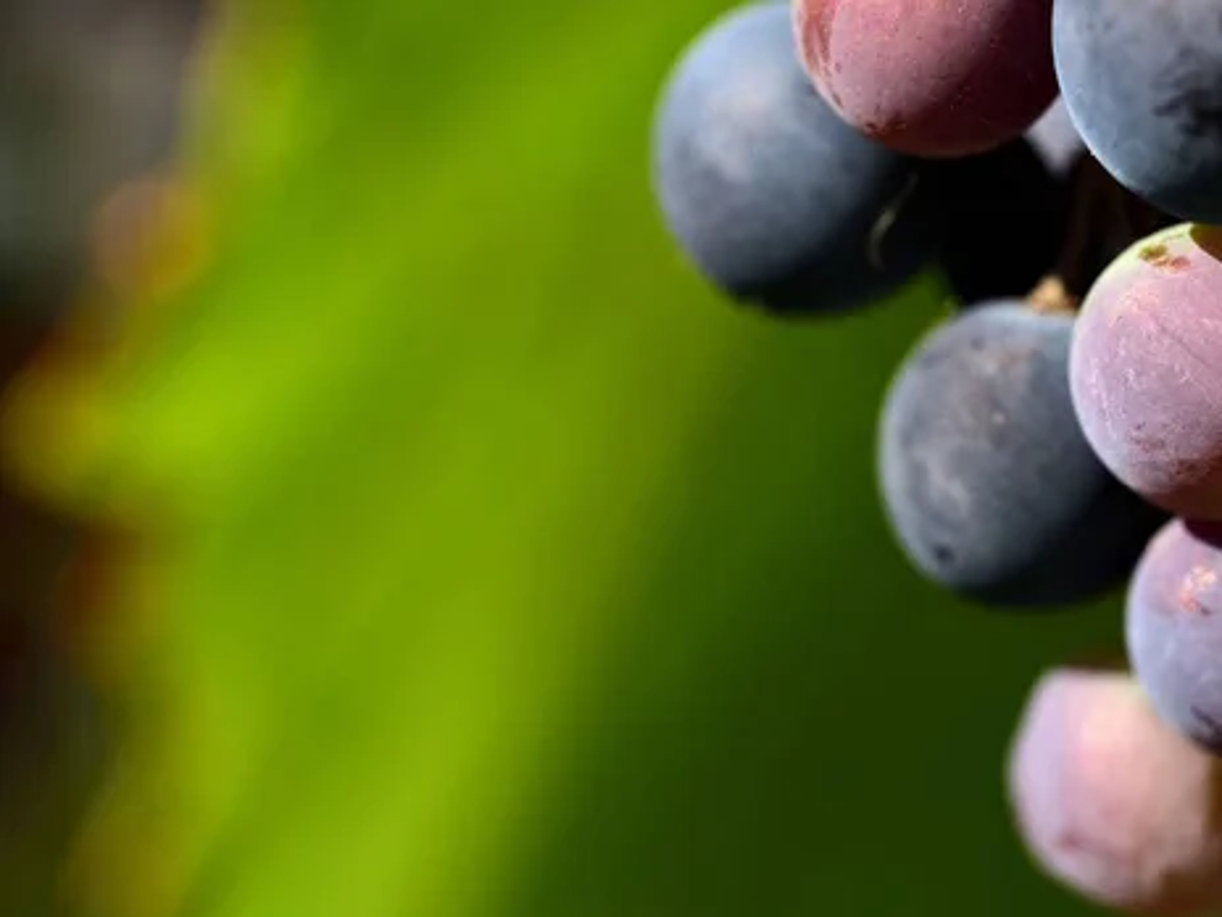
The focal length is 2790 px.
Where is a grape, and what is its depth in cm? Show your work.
Pixel: (1002, 467)
Endpoints: (941, 328), (1065, 604)
Size in the image = sqrt((1065 - 941)^2 + (604 - 328)^2) = 303 px
Real size ≈ 1.5 cm
Distance = focal length * real size / size in the image = 2790 * 1.5 / 303 = 13.8 cm
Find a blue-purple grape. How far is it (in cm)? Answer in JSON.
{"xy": [1141, 807], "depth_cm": 14.5}
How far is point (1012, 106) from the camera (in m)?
0.125
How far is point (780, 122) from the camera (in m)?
0.143
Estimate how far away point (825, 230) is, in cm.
14.2
